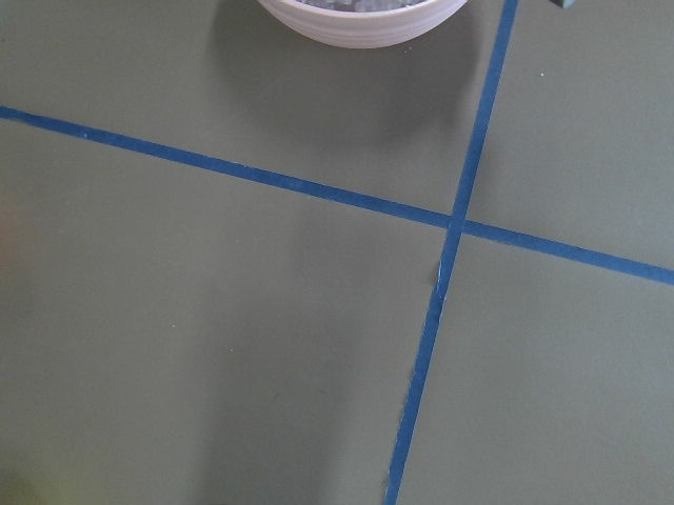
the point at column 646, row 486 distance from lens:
12.9 inches
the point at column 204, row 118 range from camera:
14.6 inches
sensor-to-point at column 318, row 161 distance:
14.3 inches
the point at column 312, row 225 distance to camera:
14.1 inches
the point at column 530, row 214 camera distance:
13.8 inches
